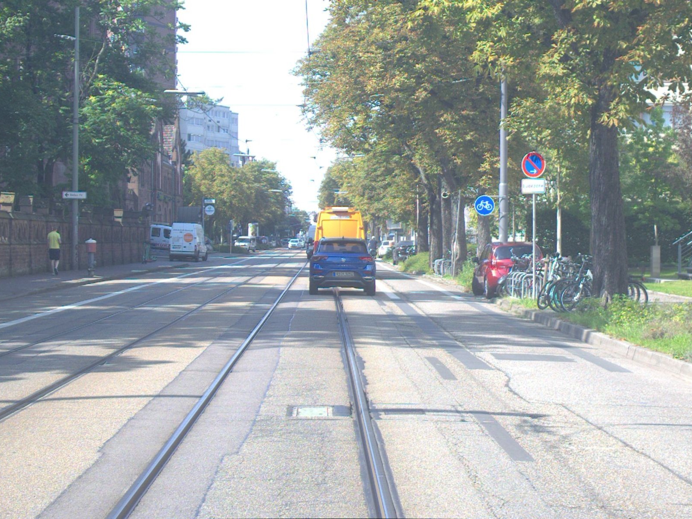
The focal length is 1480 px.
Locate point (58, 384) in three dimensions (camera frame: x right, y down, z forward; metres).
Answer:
(-3.00, 1.29, 15.43)

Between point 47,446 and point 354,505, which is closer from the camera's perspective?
point 354,505

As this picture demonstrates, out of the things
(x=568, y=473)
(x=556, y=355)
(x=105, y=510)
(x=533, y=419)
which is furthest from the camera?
(x=556, y=355)

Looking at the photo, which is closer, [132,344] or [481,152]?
[132,344]

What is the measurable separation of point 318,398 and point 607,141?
47.4 ft

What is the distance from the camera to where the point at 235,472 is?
971 cm

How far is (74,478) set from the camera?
9.45 meters

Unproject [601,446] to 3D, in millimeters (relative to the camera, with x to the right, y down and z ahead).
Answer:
(1993, 1442, 11565)

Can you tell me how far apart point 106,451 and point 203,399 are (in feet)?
11.9

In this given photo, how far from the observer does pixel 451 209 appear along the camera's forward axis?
6918 cm

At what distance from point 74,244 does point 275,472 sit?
151 ft

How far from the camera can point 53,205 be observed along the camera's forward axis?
187 ft

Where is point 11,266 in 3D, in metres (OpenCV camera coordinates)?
(-10.97, 0.22, 48.50)

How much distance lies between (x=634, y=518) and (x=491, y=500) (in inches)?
34.5

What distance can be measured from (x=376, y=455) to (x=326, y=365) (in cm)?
710

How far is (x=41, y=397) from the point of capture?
562 inches

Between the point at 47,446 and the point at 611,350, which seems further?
the point at 611,350

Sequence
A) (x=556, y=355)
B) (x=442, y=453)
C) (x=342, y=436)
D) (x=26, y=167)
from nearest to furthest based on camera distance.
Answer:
(x=442, y=453) → (x=342, y=436) → (x=556, y=355) → (x=26, y=167)

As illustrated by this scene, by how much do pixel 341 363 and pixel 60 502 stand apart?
9972 mm

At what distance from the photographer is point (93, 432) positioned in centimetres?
1167

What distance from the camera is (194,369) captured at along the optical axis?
678 inches

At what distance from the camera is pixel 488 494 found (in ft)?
29.6

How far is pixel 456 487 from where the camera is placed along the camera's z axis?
930 centimetres
